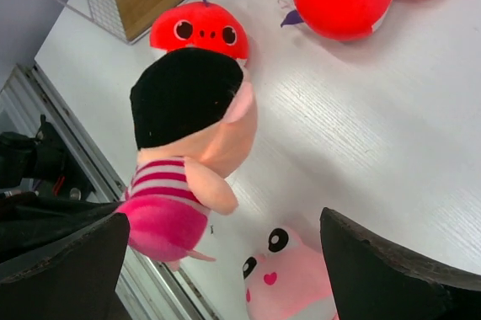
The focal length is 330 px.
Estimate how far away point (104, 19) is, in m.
0.617
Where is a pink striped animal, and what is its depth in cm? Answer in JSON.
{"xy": [290, 302], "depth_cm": 33.0}
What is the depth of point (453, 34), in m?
0.355
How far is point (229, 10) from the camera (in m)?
0.490
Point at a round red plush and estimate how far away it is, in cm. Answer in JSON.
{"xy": [200, 24], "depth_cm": 40.0}
